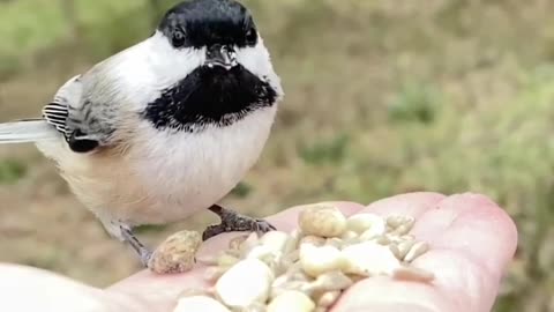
> Determine whether the white seed at column 247, row 282 is narrower than 30 mm. Yes or no?
Yes
> To grasp the nut piece at column 368, row 259, what opening width is needed?
~9 mm
> how long the nut piece at column 368, row 259 in real life
~15 mm
> I want to know how far the white seed at column 247, row 282 is from the camera.
~415 mm
